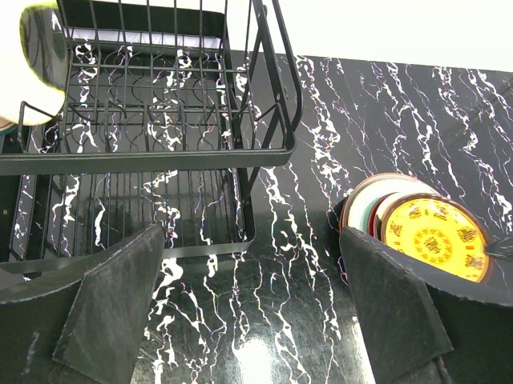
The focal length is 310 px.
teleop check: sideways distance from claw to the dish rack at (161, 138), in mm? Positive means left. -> 149
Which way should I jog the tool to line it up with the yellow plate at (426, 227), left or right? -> right
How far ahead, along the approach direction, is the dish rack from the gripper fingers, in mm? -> 298
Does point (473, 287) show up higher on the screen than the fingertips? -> no
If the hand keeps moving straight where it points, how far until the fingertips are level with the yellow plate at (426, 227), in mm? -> 170
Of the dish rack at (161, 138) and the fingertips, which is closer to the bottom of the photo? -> the fingertips
